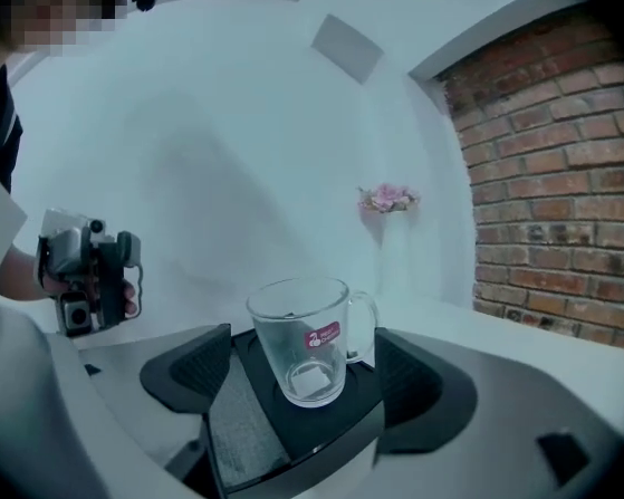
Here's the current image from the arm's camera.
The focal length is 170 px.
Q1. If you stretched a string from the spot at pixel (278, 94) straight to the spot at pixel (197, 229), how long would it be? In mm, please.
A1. 396 millimetres

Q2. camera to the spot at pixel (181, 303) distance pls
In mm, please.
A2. 293 millimetres

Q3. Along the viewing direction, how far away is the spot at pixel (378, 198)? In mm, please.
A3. 365 millimetres

